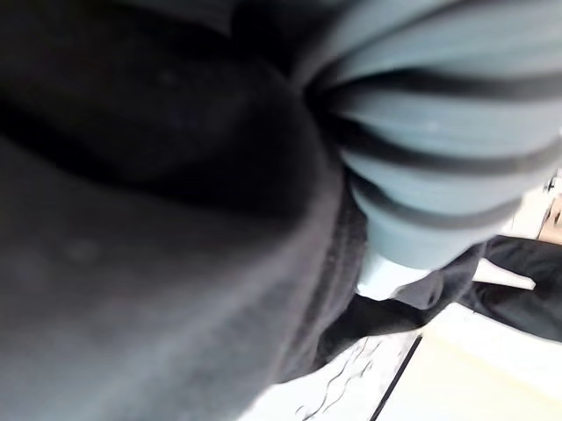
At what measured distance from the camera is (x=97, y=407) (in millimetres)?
54

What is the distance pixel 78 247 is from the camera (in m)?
0.049

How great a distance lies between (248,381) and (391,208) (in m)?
0.071

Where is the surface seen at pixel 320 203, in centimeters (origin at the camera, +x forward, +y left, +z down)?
(6.9, -0.8, -0.4)

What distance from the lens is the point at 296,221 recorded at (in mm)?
65

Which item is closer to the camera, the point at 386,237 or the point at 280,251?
the point at 280,251

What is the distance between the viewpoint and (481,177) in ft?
0.208

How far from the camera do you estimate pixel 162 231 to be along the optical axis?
0.180 ft

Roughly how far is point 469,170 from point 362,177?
0.088 feet

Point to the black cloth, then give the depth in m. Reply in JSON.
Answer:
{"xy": [148, 219], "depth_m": 0.055}

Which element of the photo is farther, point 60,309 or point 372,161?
point 372,161

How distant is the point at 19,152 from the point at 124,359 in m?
0.046

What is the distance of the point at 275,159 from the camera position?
0.211 ft

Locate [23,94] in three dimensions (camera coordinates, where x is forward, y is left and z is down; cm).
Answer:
(5.4, 5.5, -2.6)

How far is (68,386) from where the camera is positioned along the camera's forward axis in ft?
0.168

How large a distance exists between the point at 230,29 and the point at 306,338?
0.300 ft

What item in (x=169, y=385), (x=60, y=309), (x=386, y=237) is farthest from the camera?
(x=386, y=237)

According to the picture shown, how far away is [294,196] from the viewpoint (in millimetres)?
64
